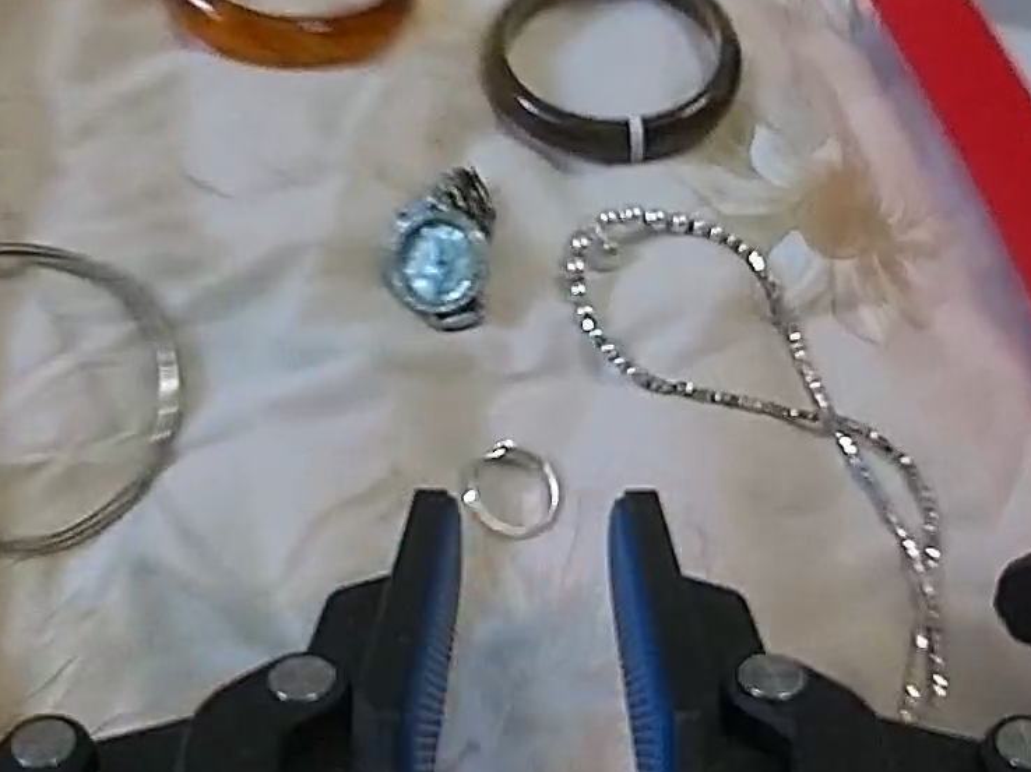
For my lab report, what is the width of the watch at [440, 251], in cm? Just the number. 2.3
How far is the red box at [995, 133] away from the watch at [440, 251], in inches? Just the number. 6.7
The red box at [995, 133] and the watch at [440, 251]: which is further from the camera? red box
